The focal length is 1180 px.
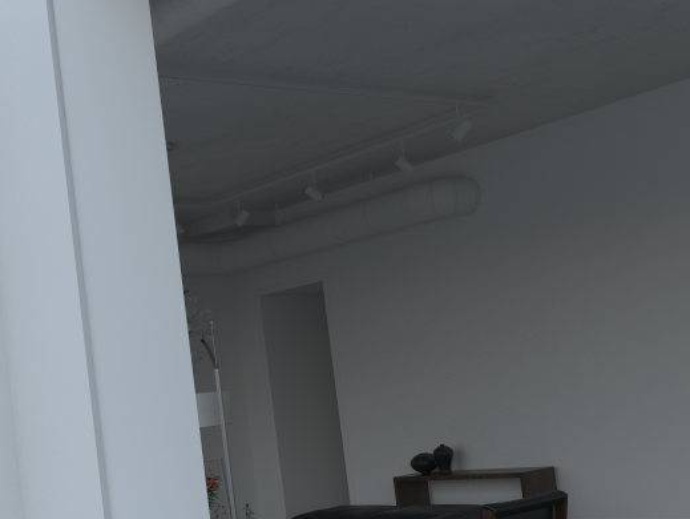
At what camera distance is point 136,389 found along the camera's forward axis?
132 inches

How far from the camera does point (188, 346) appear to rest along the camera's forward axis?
3.50 metres

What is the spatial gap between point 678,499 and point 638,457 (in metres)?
0.41

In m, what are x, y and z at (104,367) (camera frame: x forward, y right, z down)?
(3.29, -0.68, 0.31)

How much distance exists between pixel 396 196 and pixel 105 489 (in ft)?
22.5

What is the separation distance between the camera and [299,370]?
474 inches

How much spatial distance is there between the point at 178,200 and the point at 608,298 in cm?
375

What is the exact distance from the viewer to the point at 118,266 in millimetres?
3384

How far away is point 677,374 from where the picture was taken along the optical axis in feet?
28.1

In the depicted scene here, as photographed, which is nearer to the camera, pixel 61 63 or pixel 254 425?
pixel 61 63

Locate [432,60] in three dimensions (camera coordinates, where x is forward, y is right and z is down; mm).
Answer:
(7057, 500, -1154)

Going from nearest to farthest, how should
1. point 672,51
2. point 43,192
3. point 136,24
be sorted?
point 136,24
point 43,192
point 672,51

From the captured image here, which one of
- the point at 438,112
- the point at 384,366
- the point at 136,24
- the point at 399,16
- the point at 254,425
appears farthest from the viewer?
the point at 254,425

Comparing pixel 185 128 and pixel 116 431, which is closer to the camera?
pixel 116 431

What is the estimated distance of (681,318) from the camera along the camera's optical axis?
8.54m

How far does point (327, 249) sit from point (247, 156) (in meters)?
2.34

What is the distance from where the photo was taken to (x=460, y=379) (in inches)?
392

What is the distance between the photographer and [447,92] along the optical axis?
25.9 ft

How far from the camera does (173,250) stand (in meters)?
3.53

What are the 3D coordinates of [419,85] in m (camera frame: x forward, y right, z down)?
(7.60, 0.46, -1.09)

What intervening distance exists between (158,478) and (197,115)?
175 inches

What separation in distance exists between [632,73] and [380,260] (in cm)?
318

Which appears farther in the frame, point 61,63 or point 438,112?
point 438,112
